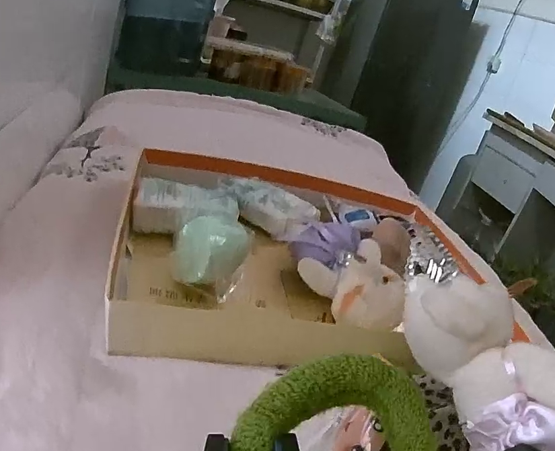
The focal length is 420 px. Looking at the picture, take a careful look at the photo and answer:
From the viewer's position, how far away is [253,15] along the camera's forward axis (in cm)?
221.9

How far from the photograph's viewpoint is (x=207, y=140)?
0.556 meters

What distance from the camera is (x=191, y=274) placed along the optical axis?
0.237 metres

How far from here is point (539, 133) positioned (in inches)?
51.22

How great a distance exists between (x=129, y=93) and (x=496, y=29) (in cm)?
236.8

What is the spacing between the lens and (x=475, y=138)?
2.271 metres

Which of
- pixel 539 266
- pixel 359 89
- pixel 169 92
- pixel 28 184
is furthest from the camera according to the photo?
pixel 359 89

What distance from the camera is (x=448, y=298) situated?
116 millimetres

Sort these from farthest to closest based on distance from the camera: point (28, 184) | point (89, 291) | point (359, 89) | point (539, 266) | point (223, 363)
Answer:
point (359, 89)
point (539, 266)
point (28, 184)
point (89, 291)
point (223, 363)

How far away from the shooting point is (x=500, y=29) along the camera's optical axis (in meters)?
2.075

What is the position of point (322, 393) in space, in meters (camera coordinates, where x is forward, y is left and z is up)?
(0.118, -0.014, -0.051)

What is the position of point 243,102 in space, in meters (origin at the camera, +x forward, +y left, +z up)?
(0.754, 0.060, 0.235)

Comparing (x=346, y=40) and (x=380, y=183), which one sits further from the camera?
(x=346, y=40)

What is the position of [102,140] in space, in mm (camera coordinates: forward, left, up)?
(467, 207, 114)

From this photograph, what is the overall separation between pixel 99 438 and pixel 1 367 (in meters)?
0.065

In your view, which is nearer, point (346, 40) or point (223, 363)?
point (223, 363)

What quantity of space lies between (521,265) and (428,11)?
1.522 m

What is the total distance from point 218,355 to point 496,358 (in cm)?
13.6

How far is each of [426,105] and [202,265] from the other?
97.65 inches

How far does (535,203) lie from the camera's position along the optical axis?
1337 mm

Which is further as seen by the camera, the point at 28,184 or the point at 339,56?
the point at 339,56

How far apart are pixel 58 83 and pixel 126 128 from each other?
0.395ft

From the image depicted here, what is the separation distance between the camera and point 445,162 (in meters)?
2.508
